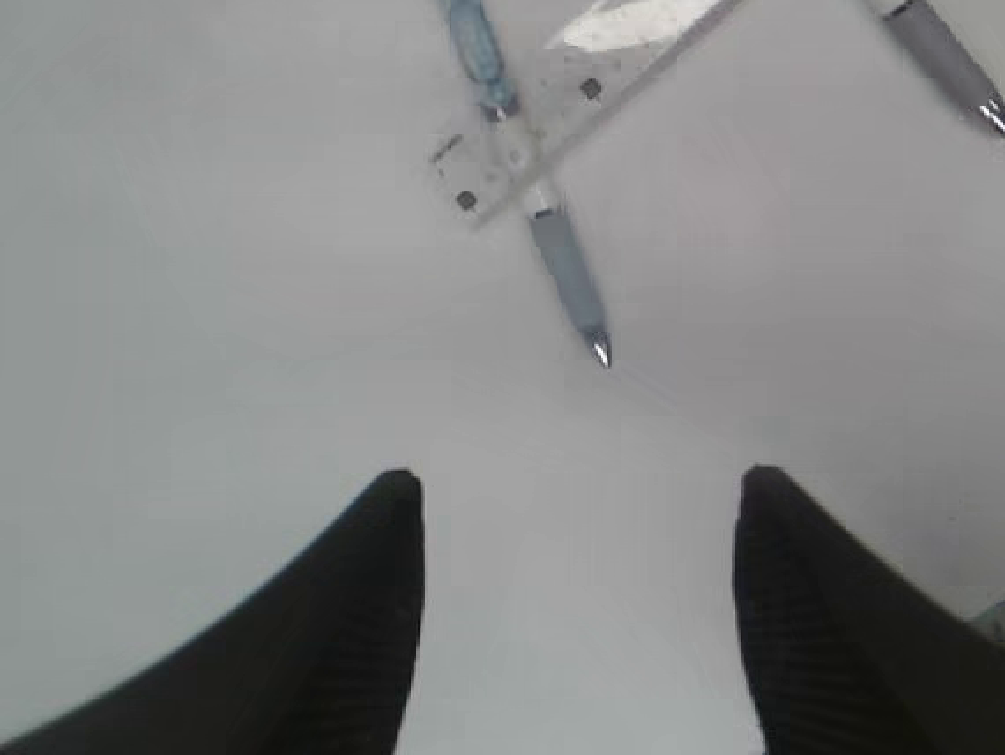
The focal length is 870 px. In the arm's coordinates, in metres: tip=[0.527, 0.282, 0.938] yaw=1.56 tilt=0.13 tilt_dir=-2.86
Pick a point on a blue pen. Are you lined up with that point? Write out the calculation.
Blue pen: pixel (568, 260)
Going straight down, the gripper lands at: (594, 282)
Offset right in the picture ~ -0.008 m
Offset up in the picture ~ 0.007 m
Picture right, in the arm's axes = (cos(yaw), sin(yaw)) = (cos(1.56), sin(1.56)) = (0.011, 1.000)
Picture up, in the arm's axes = (-sin(yaw), cos(yaw)) = (-1.000, 0.011)
Move = offset right * picture right + offset up * picture up = -0.008 * (0.011, 1.000) + 0.007 * (-1.000, 0.011) = (-0.007, -0.008) m
Target = tip + move = (0.527, 0.282) + (-0.007, -0.008) = (0.520, 0.274) m
Distance to move = sqrt((-0.007)**2 + (-0.008)**2) = 0.011 m
Lined up (within 0.02 m)? 0.011 < 0.02, so yes
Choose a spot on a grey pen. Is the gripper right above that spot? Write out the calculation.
Grey pen: pixel (917, 29)
Going straight down, the gripper lands at: (594, 282)
Offset right in the picture ~ 0.092 m
Offset up in the picture ~ 0.077 m
Picture right, in the arm's axes = (cos(yaw), sin(yaw)) = (cos(1.56), sin(1.56)) = (0.011, 1.000)
Picture up, in the arm's axes = (-sin(yaw), cos(yaw)) = (-1.000, 0.011)
Move = offset right * picture right + offset up * picture up = 0.092 * (0.011, 1.000) + 0.077 * (-1.000, 0.011) = (-0.076, 0.093) m
Target = tip + move = (0.527, 0.282) + (-0.076, 0.093) = (0.451, 0.375) m
Distance to move = sqrt((-0.076)**2 + 0.093**2) = 0.120 m
Lined up (within 0.02 m)? 0.120 >= 0.02, so no
